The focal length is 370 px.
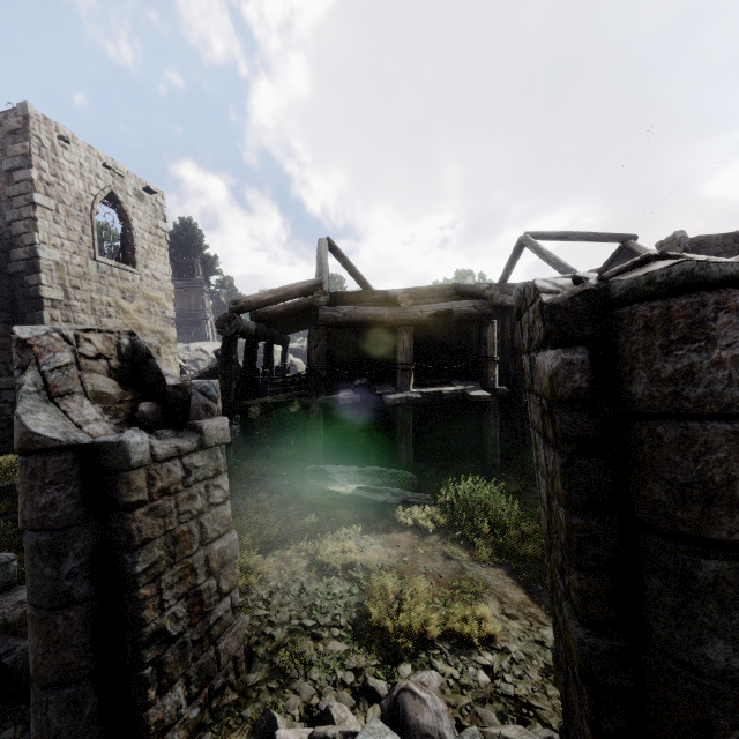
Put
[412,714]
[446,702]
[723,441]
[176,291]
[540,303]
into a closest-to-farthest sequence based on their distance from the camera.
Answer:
[723,441] < [540,303] < [412,714] < [446,702] < [176,291]

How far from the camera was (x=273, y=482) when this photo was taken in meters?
9.43

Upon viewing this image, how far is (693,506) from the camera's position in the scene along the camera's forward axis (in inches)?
70.4

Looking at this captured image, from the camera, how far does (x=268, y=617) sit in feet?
16.5

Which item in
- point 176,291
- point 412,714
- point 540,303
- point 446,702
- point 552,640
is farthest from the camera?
point 176,291

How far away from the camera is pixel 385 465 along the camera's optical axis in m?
10.7

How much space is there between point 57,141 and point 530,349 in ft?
57.0

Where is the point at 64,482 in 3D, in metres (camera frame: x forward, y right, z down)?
(3.04, -2.52, 0.93)

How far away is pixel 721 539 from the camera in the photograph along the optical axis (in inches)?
67.8

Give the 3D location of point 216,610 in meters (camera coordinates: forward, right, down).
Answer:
(3.94, -1.63, 2.56)

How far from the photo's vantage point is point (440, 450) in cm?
1186

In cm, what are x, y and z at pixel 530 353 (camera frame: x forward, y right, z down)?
(294, 128, -12)

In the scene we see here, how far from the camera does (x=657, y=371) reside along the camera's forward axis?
1.88 metres

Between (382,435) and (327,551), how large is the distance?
218 inches

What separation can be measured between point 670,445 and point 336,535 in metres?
6.35

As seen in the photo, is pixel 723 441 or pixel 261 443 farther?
pixel 261 443

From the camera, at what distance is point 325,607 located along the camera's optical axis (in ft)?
17.0

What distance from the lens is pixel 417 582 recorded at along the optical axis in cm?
546

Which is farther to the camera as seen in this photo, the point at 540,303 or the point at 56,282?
the point at 56,282

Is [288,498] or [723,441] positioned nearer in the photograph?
[723,441]

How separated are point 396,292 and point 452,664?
26.1ft

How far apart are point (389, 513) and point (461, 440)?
4.87 metres

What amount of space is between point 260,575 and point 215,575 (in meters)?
1.87
